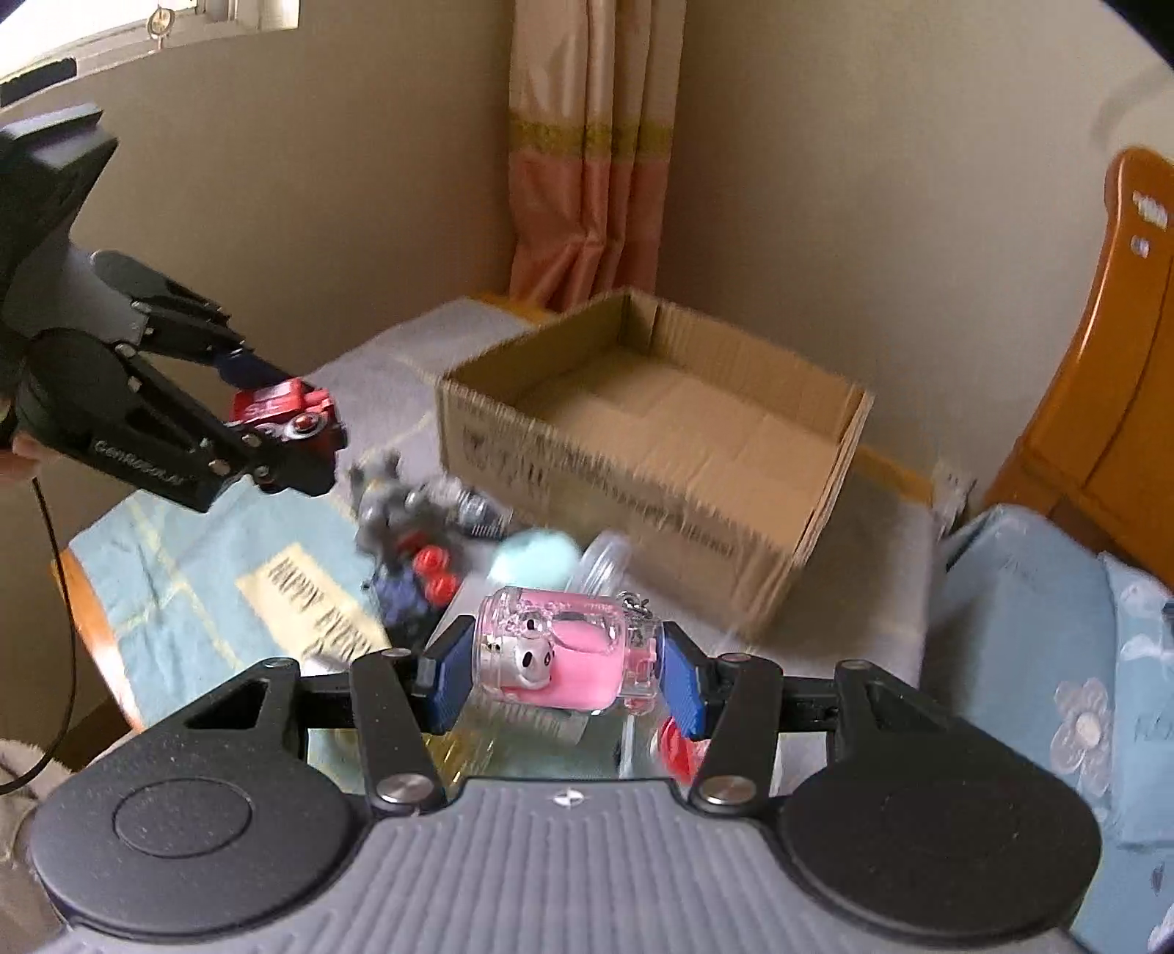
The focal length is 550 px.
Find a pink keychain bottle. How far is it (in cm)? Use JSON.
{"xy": [556, 650], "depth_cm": 12.9}
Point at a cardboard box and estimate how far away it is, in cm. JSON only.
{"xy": [637, 415], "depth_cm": 44.3}
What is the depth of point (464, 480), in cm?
38.1
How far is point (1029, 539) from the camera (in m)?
0.55
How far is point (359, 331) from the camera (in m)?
0.74
